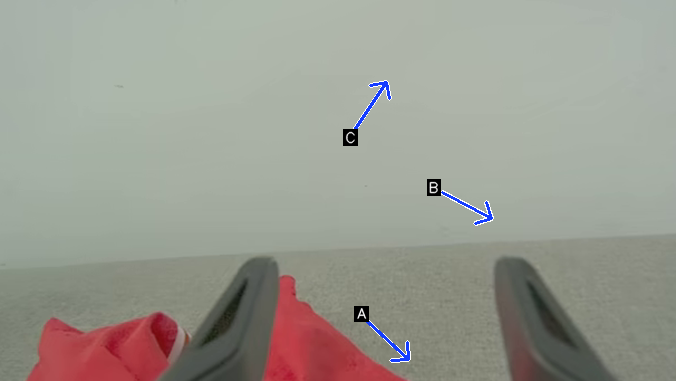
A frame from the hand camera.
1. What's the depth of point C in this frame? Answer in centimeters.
63.6 centimetres.
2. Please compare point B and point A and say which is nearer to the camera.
Point A.
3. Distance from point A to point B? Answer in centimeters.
37.0 centimetres.
